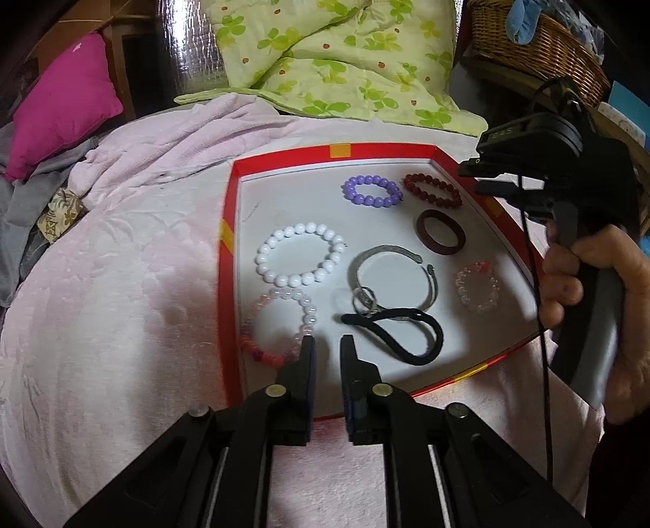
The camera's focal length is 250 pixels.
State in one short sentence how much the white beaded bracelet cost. I can't tell what the white beaded bracelet cost from the photo.
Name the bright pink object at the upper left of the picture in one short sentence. It is a pink pillow.
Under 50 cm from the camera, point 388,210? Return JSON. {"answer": true}
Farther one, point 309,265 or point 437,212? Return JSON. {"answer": "point 437,212"}
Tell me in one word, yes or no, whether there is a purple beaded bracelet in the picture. Yes
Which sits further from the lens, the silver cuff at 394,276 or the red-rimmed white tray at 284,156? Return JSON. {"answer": "red-rimmed white tray"}
